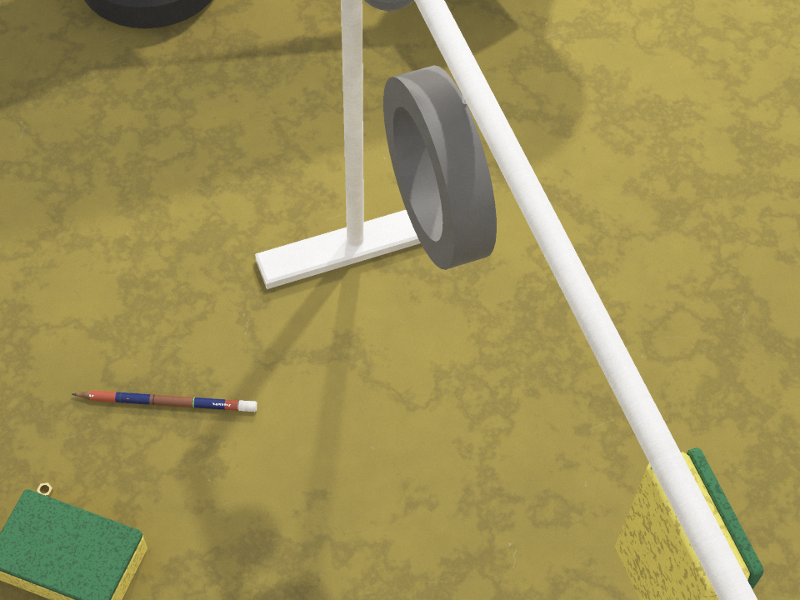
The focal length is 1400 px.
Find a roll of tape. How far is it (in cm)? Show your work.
Location: (449, 162)
Opposite edges: (413, 70), (468, 263)
Size in the image = sqrt((468 - 413)^2 + (263 - 70)^2) = 201 px
True size: about 10.6 cm
Distance from the camera = focal length * true size / size in the image = 1400 * 10.6 / 201 = 73.8 cm
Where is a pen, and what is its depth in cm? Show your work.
Location: (168, 400)
Opposite edges: (72, 394), (257, 406)
Size in the image = sqrt((257 - 72)^2 + (406 - 394)^2) = 185 px
True size: about 14.1 cm
Distance from the camera = focal length * true size / size in the image = 1400 * 14.1 / 185 = 106.7 cm
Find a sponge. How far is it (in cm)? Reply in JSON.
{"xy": [667, 545], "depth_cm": 61.7}
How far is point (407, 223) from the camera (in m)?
1.138
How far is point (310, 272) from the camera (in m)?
1.116
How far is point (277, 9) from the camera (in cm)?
127.4
